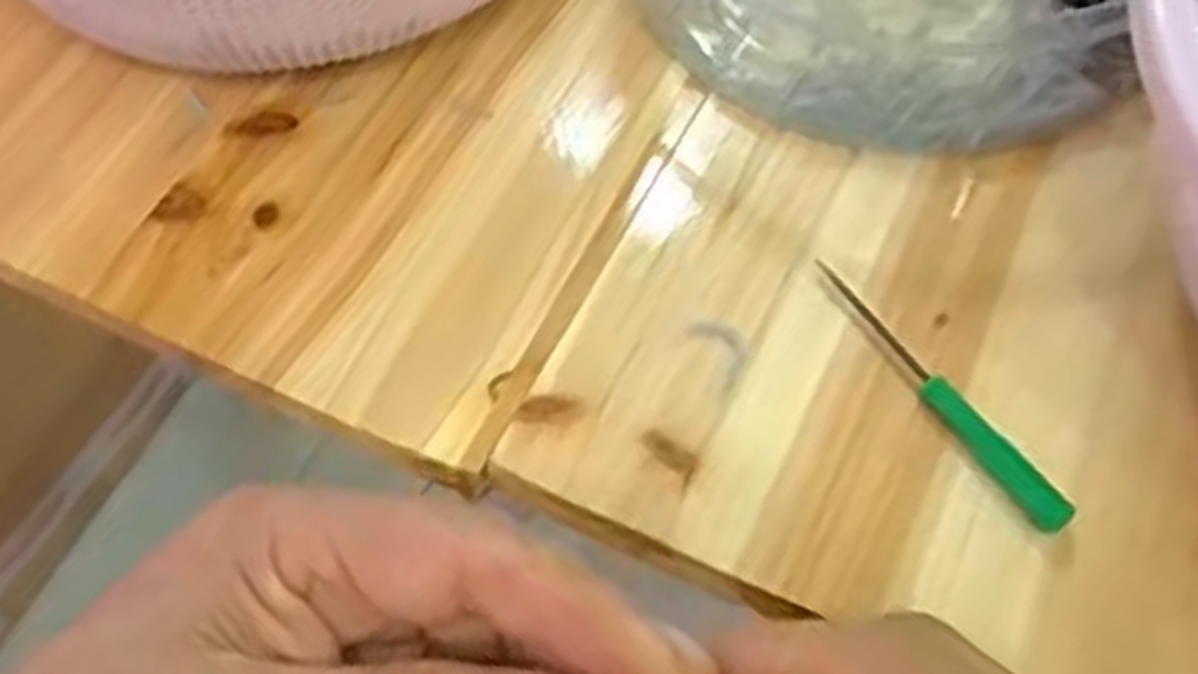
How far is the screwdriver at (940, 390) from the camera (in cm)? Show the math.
Edges: (813, 262), (1071, 519)
Actual span across the view ~ 10.0 cm
Apparent span = sqrt((1071 - 813)**2 + (519 - 262)**2) = 364 px
Focal length ~ 1350 px
Depth = focal length * actual span / apparent span = 1350 * 10.0 / 364 = 37.1 cm
